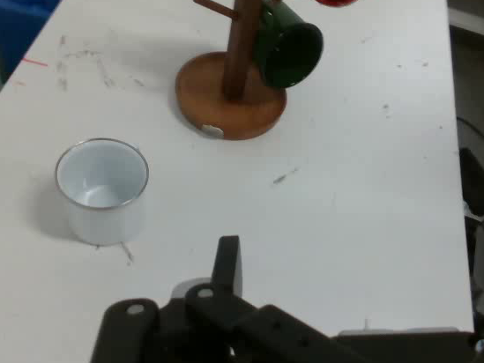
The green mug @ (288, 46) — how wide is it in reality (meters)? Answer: Around 0.084m
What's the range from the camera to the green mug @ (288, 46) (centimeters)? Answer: Around 63.6cm
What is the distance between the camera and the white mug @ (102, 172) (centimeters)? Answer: Around 55.0cm
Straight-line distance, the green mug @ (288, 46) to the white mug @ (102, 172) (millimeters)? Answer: Around 262mm
